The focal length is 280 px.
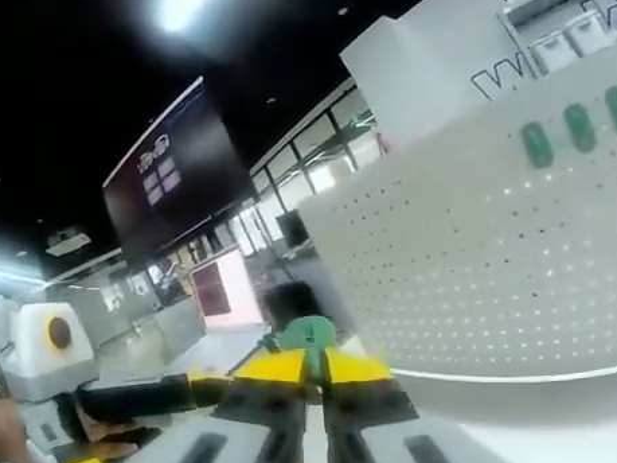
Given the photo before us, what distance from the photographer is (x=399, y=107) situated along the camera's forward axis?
8.427 ft

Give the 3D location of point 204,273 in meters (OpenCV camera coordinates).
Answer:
(-0.334, 0.139, 0.873)

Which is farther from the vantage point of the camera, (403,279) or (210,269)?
(210,269)

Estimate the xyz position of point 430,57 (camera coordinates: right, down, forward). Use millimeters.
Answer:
(1191, -1675, 2200)

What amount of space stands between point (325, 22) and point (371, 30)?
55.4cm

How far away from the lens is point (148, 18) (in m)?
1.354

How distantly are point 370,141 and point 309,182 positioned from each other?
5.088 ft

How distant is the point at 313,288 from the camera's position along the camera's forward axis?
2.786 m

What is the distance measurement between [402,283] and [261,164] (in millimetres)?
5673

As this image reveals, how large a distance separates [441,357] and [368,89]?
2.934m

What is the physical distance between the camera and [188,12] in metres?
1.427

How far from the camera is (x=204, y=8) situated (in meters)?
1.531

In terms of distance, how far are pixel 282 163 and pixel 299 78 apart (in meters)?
2.393

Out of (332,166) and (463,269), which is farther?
(332,166)

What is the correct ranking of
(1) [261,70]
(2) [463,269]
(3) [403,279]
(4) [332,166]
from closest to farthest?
(2) [463,269]
(3) [403,279]
(1) [261,70]
(4) [332,166]

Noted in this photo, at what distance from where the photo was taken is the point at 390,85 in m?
2.543

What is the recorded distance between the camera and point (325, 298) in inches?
106.85

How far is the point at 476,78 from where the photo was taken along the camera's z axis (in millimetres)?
2003

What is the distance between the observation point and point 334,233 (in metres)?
0.465

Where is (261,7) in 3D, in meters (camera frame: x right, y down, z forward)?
(-0.389, -1.797, 1.751)

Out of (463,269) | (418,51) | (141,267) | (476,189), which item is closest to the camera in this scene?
(476,189)

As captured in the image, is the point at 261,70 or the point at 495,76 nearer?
the point at 495,76

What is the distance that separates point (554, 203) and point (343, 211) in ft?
0.972
